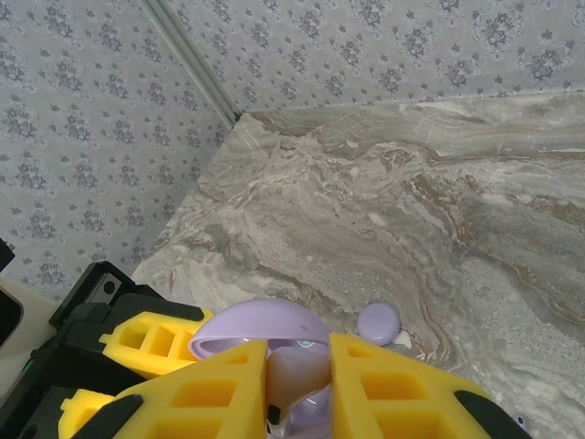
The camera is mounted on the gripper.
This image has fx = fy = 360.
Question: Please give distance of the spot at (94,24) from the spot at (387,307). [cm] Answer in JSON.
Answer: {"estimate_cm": 70.0}

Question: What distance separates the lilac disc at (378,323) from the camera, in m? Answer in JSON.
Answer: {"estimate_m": 0.411}

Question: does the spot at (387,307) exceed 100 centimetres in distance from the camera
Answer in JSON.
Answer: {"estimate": false}

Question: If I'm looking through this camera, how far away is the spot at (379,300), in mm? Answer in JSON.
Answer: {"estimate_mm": 447}

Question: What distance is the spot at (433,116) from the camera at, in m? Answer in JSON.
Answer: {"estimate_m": 0.598}

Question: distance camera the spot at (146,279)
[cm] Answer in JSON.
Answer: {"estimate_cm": 66.6}

